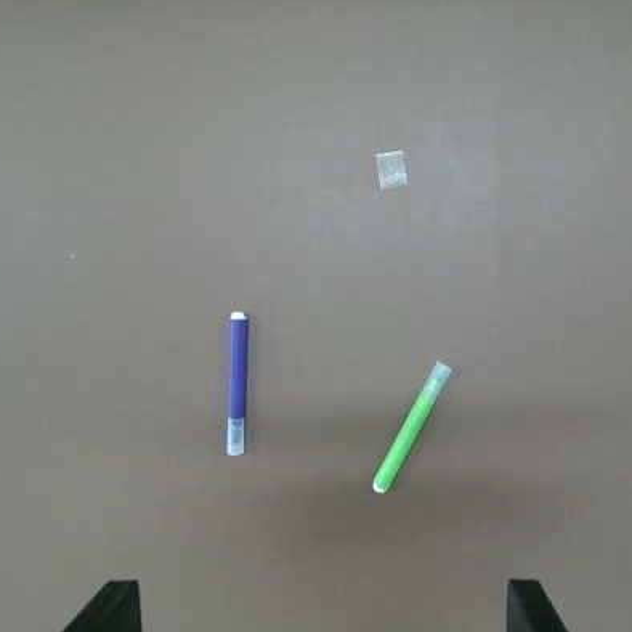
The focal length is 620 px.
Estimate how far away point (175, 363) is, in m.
0.580
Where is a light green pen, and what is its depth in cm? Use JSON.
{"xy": [425, 401], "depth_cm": 56.1}
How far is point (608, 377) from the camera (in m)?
0.551
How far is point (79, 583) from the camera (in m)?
0.620
